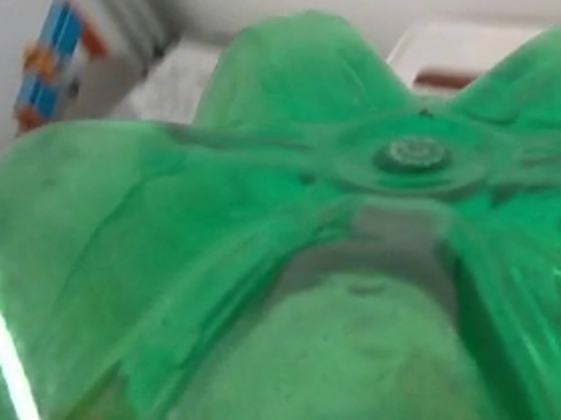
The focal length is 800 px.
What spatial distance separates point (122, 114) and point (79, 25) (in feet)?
0.407

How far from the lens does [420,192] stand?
7.5 cm

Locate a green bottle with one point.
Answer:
(412, 299)

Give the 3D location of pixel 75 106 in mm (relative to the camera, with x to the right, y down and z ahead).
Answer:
(-229, -120, 944)

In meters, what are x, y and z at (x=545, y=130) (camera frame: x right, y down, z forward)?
(0.029, -0.009, 0.084)

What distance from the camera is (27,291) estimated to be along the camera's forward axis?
0.221ft

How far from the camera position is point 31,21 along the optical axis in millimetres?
874

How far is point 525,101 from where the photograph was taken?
0.087 meters

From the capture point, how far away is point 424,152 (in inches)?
3.19

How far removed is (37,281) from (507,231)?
0.040 m

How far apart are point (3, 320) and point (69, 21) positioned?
89.0 cm

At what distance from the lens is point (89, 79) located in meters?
0.947

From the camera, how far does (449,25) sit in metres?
0.631

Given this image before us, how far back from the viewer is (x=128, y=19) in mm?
948
